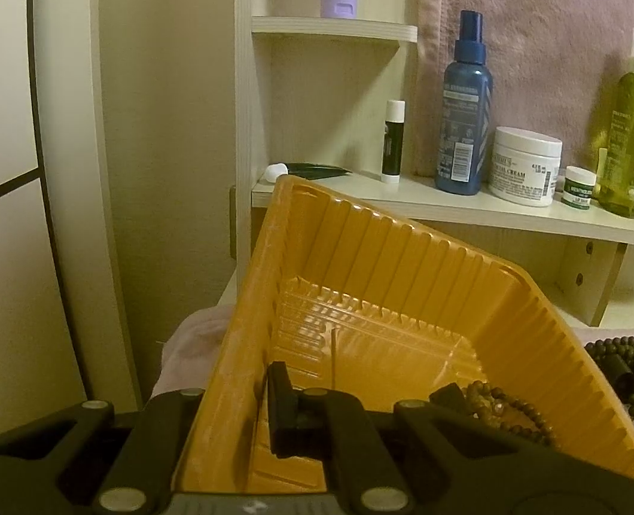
In the depth comparison of the spot at pixel 5,291 and the spot at pixel 37,308, the closer one is the spot at pixel 5,291.
The spot at pixel 420,262 sits 31.3 centimetres from the camera.
The camera is separated from the spot at pixel 466,326 by 32.5 centimetres.
